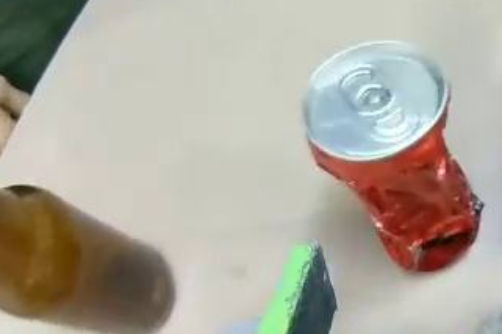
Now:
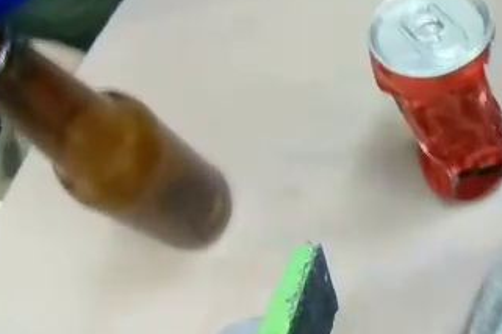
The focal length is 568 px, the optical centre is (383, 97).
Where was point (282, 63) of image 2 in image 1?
[221, 125]
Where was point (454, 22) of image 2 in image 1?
[403, 91]
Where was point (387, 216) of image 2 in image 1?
[346, 291]
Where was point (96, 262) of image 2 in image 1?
out of view
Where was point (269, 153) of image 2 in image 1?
[214, 227]
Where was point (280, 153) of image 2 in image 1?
[225, 227]
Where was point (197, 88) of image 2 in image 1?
[133, 157]
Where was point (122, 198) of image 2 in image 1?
[46, 307]
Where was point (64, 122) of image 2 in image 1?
out of view
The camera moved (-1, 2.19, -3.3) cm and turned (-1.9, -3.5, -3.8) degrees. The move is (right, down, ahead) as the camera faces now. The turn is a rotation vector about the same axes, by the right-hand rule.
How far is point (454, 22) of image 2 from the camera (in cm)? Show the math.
Same point in image 1: (403, 91)
Lens distortion: small
Corrected for the turn = (403, 91) rotated by (1.9, 3.5, 3.8) degrees = (439, 75)
Shift in y = 75 − 22 = 53 px
Pixels from centre = 75 − 97 = -22 px
Depth = (focal length × move down − pixels from centre × move ahead) ÷ shift = (568 × 2.19 − (-22) × (-3.3)) ÷ 53 = (1243.92 − 72.6) ÷ 53 = 1171.32 ÷ 53 = 22.1 cm
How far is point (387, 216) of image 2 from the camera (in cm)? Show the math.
Same point in image 1: (346, 291)
Lens distortion: too large to triangulate
Depth ≈ 31.6 cm
